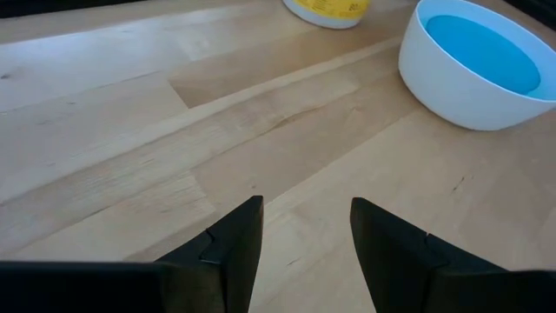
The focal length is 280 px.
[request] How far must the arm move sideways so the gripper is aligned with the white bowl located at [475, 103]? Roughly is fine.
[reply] right by 152 mm
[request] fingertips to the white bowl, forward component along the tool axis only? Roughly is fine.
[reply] 138 mm
